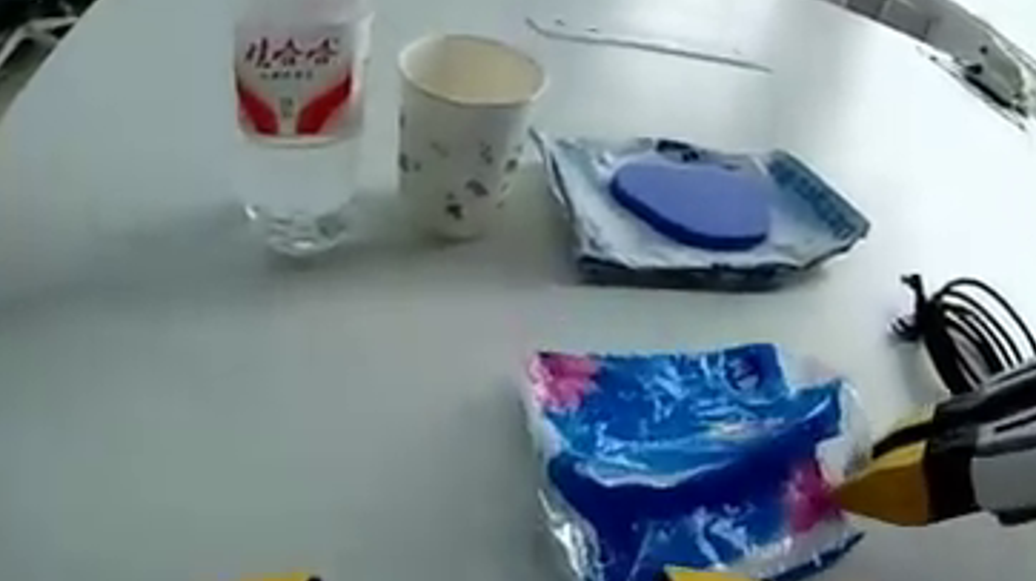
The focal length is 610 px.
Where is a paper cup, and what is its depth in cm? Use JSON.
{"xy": [470, 127], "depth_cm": 23.5}
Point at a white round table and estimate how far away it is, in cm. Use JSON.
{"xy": [127, 379], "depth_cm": 20.3}
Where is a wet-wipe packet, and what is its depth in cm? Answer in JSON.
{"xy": [696, 204], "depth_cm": 33.3}
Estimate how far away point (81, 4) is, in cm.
208.9
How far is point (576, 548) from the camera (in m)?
0.183
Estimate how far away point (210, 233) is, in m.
0.265
